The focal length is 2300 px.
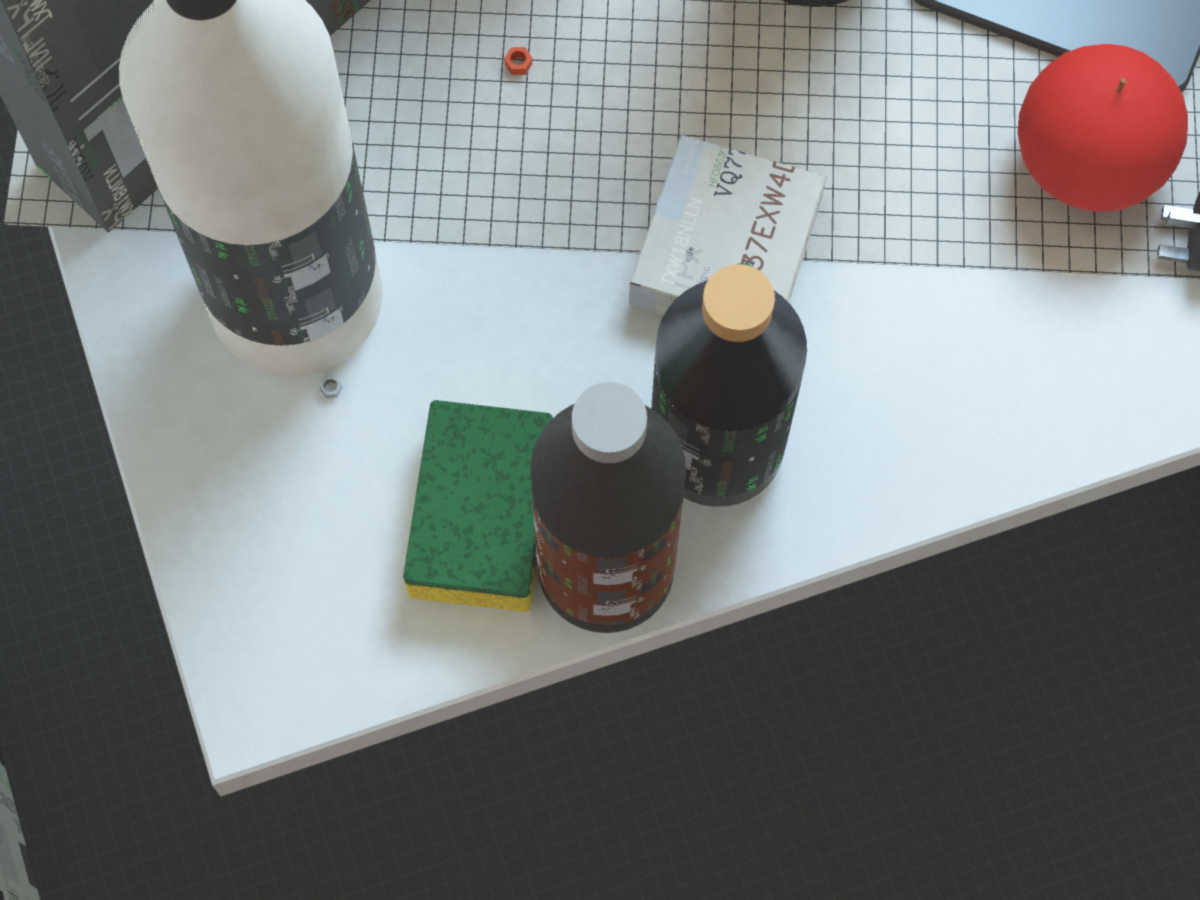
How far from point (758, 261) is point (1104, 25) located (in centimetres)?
23.7

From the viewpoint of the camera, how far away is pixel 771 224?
1143mm

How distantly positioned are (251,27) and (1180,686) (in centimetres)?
121.2

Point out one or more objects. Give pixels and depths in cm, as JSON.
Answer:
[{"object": "box", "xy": [724, 222], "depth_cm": 114.3}, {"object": "bottle", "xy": [607, 509], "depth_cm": 95.1}]

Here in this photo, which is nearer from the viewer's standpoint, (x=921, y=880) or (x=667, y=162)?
(x=667, y=162)

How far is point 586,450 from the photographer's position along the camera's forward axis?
3.017ft

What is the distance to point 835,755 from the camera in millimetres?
1857

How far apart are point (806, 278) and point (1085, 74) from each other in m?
0.17

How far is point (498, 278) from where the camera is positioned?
1.16 metres

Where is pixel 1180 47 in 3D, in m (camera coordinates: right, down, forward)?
(0.303, -0.210, 1.200)

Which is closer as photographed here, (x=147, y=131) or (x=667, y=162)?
(x=147, y=131)

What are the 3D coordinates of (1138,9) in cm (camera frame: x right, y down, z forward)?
(28.3, -23.2, 120.7)

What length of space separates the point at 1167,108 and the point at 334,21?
42.7 centimetres

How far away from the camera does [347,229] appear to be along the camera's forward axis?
1039 mm

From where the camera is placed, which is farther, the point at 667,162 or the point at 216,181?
the point at 667,162

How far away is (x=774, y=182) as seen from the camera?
1151 millimetres

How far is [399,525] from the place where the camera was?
3.669 feet

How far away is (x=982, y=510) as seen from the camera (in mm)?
1122
